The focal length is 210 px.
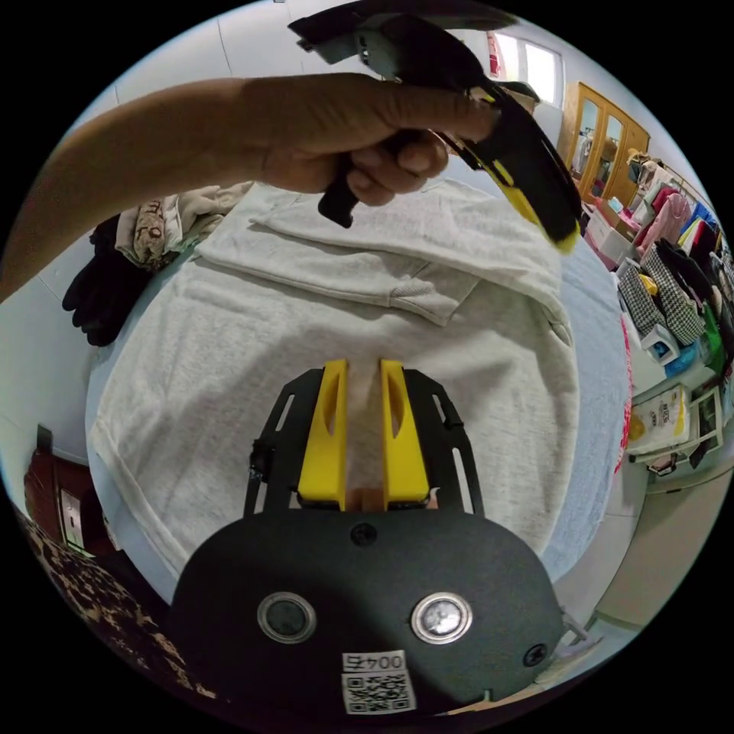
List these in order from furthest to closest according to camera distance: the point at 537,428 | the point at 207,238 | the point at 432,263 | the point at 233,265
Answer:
the point at 207,238, the point at 233,265, the point at 432,263, the point at 537,428

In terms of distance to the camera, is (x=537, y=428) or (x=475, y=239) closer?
(x=537, y=428)

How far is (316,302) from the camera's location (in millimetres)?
251

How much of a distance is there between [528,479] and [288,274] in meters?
0.364

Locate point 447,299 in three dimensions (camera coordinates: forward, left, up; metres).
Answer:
(0.220, -0.090, 0.080)

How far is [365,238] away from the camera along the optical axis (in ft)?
0.887

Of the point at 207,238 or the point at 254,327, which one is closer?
the point at 254,327

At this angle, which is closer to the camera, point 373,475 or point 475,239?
point 373,475

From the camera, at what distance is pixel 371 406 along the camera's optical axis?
0.637 ft

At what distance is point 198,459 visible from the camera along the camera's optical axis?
0.184 meters

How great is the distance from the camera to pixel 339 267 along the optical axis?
25.7 cm

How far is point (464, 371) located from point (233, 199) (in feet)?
2.369

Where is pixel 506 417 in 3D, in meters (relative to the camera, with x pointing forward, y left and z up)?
(0.175, -0.133, -0.044)

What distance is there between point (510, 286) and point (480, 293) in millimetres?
39

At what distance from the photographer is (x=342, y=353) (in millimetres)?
217

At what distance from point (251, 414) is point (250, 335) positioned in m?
0.103

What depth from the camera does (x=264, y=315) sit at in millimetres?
254

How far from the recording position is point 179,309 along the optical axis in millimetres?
296

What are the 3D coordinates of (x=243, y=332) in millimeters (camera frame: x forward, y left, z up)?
(247, 160, 50)

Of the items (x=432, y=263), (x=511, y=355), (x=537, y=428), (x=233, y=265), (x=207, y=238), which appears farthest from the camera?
(x=207, y=238)

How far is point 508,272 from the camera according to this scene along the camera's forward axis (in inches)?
8.43

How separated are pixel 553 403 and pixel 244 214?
0.674 metres
